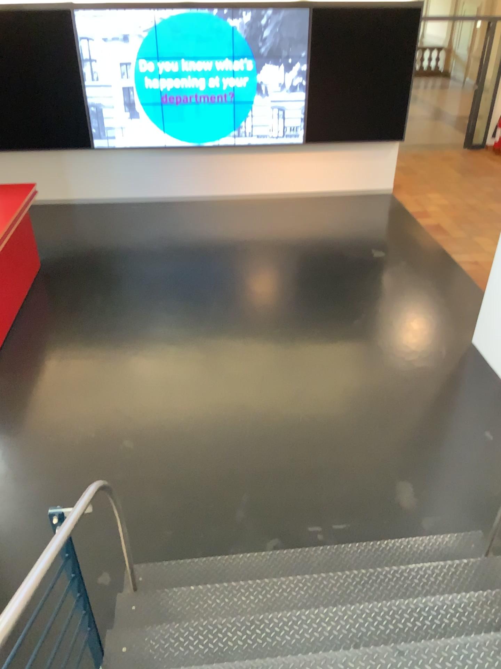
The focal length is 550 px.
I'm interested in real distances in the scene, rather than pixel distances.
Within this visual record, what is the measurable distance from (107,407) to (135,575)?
1722 mm

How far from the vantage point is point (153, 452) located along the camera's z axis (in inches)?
165

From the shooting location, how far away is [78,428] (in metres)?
4.39

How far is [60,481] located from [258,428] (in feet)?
5.02

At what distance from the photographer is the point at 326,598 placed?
9.27 ft

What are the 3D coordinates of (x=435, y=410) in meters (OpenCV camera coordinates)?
(1.55, 0.69, 4.61)

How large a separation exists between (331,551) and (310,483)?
0.66 meters

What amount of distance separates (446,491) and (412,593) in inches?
46.9

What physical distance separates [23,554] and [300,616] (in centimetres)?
192

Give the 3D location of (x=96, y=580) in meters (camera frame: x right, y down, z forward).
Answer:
(-0.88, 1.45, 3.20)

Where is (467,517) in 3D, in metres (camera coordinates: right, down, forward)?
(1.41, 1.23, 3.60)

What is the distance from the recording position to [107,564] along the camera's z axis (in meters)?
3.34

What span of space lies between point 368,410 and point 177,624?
8.16 ft

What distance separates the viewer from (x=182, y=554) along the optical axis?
11.1 feet

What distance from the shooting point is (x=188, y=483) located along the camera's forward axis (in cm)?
396

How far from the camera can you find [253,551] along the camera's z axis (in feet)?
11.1

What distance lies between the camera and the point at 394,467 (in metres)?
4.08

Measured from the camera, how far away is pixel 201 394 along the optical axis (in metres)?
4.79
